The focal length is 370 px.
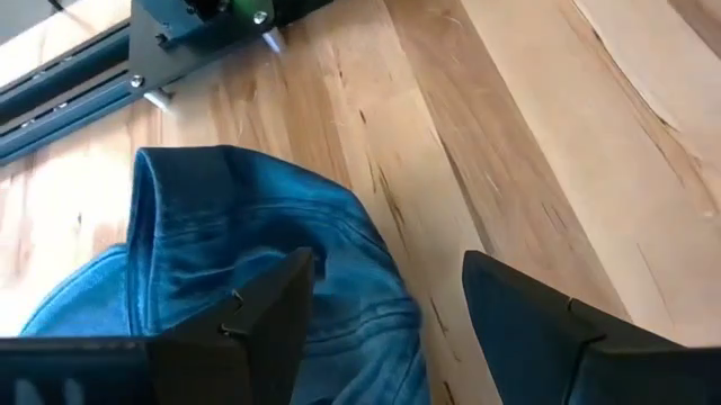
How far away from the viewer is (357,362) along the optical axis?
161 mm

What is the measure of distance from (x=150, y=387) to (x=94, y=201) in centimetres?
30.3

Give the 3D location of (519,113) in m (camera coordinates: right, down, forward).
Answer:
(0.082, -0.049, 0.191)

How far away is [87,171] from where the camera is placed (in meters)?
0.290

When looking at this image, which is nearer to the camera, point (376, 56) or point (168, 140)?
point (376, 56)

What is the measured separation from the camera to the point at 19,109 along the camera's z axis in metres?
0.338

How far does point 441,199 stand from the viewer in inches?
7.44

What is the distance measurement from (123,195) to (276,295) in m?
0.252

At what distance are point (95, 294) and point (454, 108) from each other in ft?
0.672

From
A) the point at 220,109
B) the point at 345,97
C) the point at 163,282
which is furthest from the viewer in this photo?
the point at 220,109

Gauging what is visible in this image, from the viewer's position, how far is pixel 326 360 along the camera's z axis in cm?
16.4

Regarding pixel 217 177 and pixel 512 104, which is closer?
pixel 217 177

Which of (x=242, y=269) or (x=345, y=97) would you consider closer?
(x=242, y=269)

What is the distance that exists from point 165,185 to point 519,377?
0.140 meters

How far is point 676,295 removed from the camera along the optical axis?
144 mm

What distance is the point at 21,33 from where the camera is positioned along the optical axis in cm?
41.3

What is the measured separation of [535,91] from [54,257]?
34.4 cm

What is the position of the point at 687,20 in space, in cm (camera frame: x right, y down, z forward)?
(16.0, -9.1, 17.9)

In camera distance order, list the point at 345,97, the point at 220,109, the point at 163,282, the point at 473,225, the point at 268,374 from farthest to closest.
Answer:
the point at 220,109 → the point at 345,97 → the point at 473,225 → the point at 163,282 → the point at 268,374

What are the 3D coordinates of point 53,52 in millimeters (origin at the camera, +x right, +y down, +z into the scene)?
(-319, -158, 372)

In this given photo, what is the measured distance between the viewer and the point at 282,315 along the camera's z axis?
0.075m

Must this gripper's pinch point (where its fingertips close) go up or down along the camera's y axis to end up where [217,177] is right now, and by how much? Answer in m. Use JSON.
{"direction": "up", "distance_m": 0.032}

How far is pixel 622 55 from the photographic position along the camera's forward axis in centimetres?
18.3

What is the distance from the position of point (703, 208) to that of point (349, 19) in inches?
8.86

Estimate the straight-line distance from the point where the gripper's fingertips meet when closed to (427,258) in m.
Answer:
0.075

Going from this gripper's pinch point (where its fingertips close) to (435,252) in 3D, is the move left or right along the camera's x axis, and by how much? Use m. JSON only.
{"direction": "right", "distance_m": 0.026}

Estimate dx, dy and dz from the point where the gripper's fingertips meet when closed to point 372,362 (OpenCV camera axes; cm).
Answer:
(-0.6, 4.9, 4.9)
